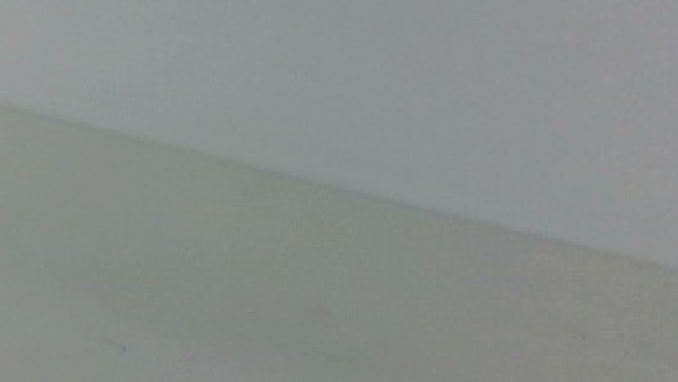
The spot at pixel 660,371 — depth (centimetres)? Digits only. 53.8
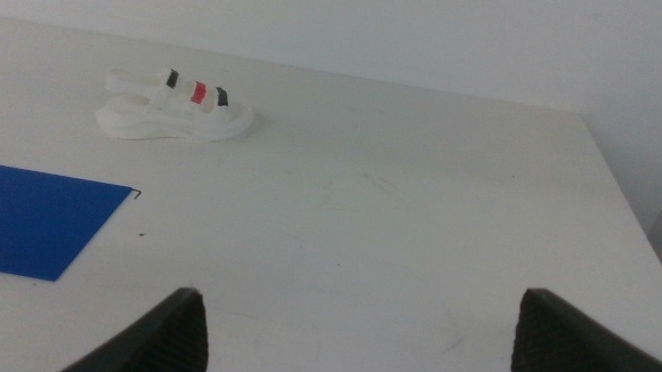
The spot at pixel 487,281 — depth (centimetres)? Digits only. 34.8
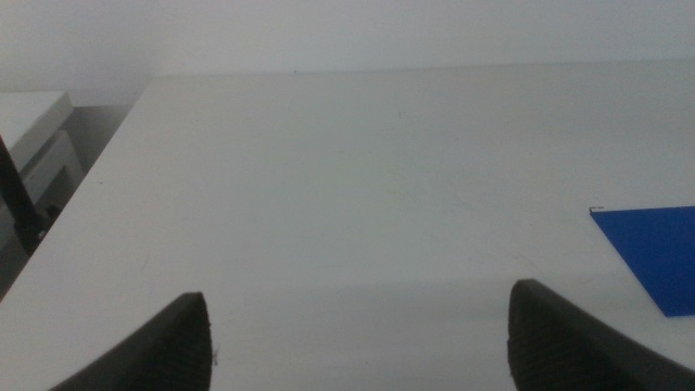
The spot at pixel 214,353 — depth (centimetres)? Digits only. 27.0
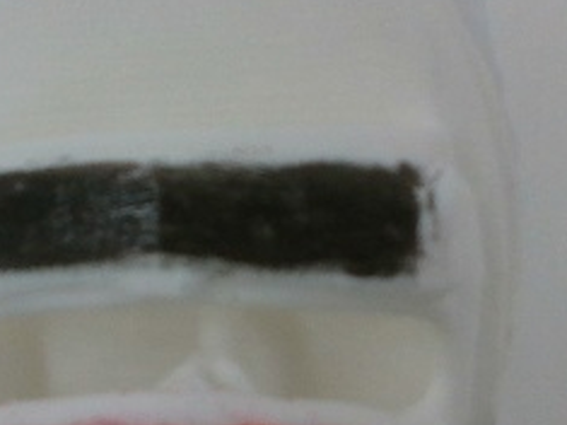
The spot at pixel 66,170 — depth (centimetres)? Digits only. 9.7
